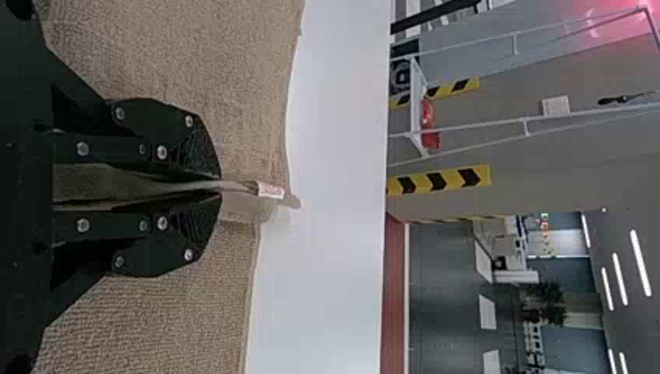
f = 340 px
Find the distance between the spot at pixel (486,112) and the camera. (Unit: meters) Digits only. 2.03
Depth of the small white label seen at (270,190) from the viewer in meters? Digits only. 0.23
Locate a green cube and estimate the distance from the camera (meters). Not in frame.
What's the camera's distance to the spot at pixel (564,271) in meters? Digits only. 11.36
